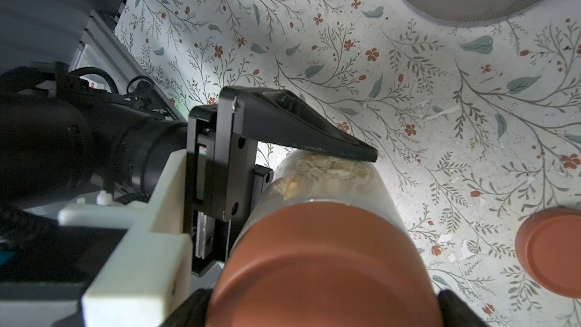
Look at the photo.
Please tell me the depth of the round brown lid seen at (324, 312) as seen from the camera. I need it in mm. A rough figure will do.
79
